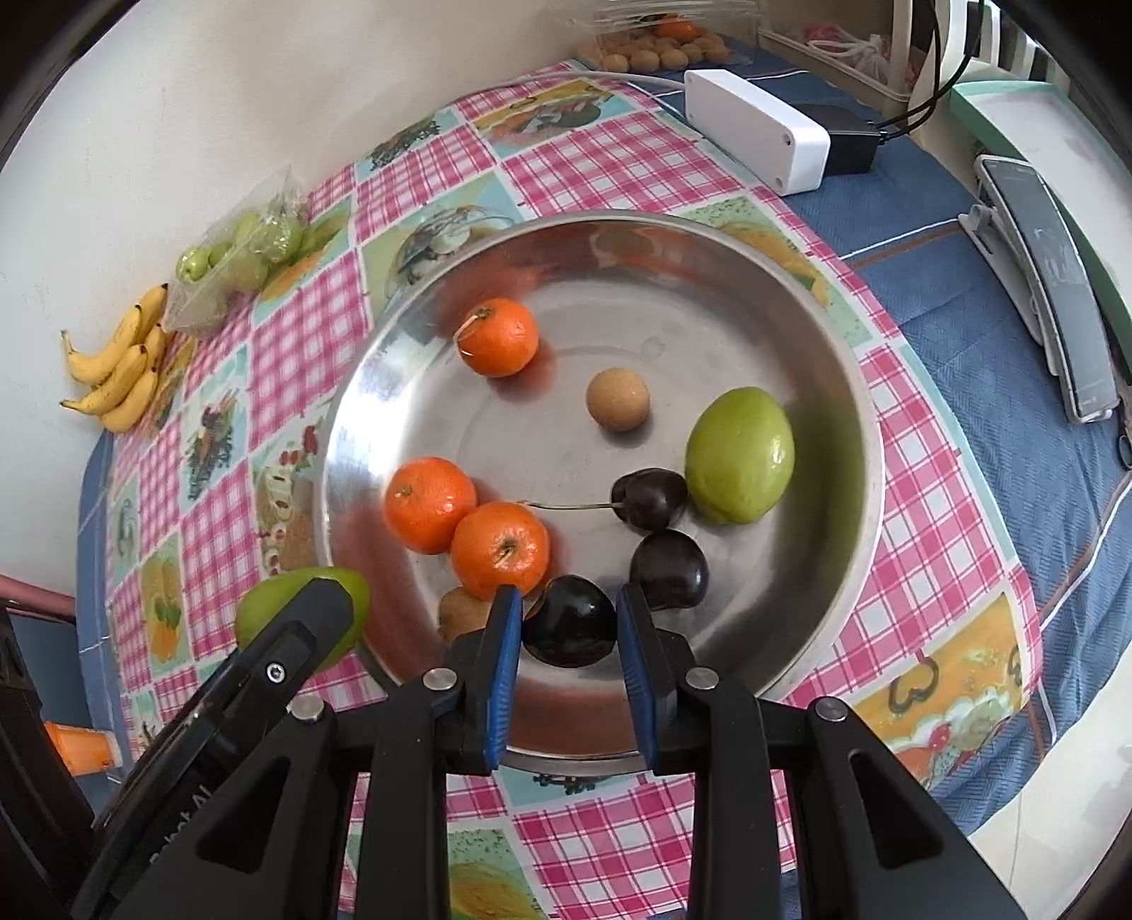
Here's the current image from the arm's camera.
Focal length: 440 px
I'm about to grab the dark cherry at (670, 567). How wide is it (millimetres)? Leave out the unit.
27

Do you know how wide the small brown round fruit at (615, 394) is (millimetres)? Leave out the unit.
25

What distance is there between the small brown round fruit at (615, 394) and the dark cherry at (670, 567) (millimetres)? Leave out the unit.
69

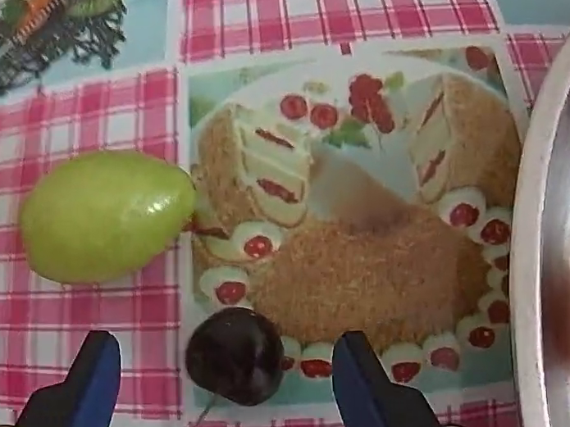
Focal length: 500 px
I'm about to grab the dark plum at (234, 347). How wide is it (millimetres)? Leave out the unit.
27

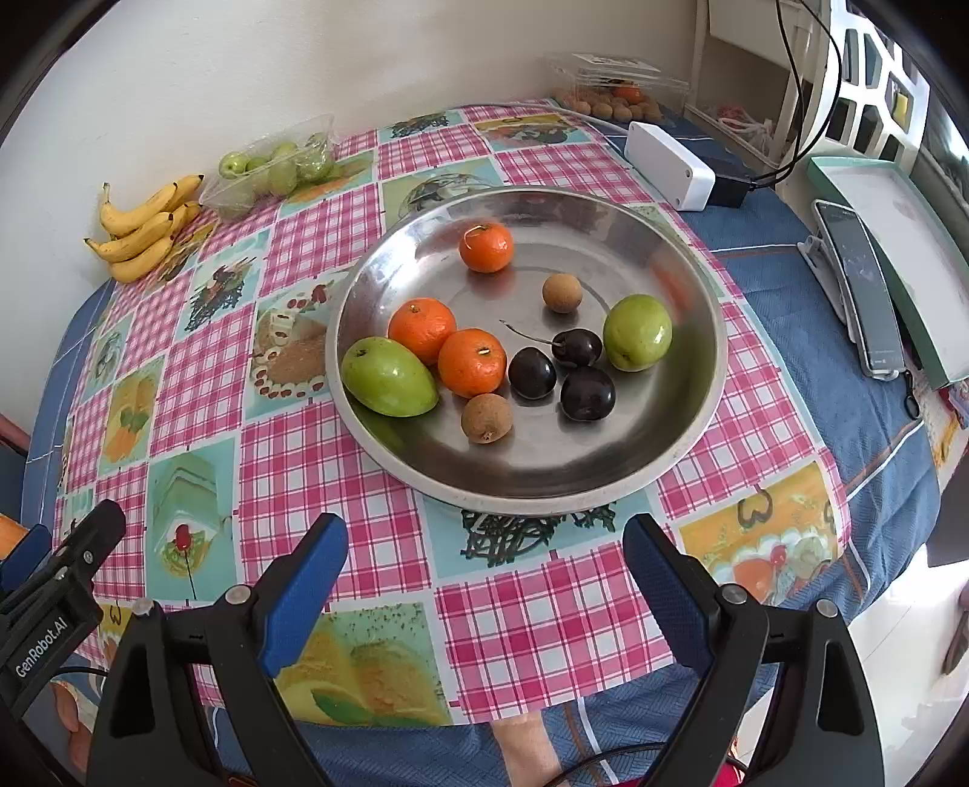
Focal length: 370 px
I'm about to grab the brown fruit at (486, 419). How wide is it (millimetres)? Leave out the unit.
25

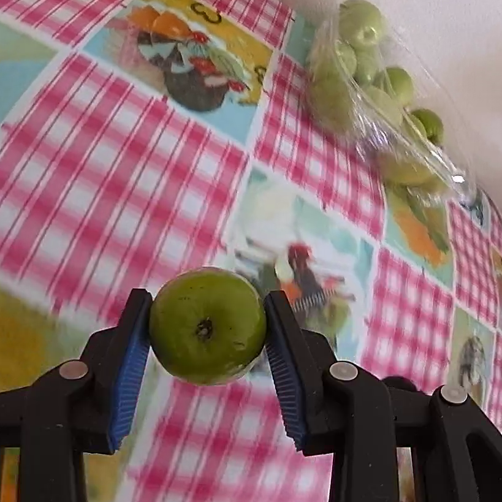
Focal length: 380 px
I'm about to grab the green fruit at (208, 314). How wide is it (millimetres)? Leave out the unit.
34

